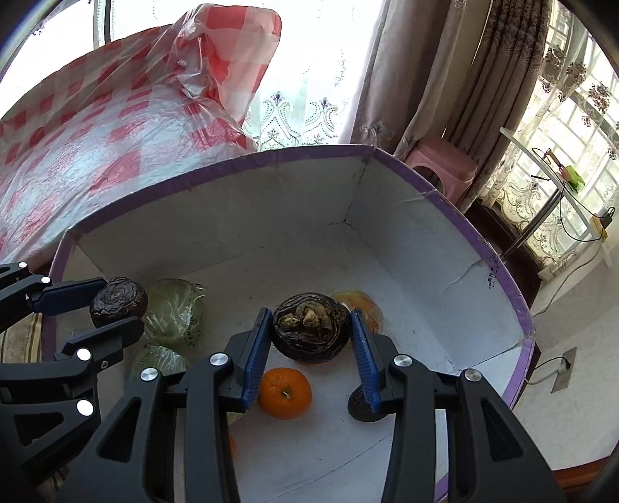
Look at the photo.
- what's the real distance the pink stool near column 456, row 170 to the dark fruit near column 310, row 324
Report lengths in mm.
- Approx. 955 mm.
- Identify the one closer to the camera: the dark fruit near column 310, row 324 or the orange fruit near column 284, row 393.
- The dark fruit.
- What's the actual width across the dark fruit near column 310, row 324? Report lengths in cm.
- Approx. 3.5 cm.
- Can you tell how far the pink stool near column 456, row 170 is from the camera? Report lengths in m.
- Approx. 0.770 m.
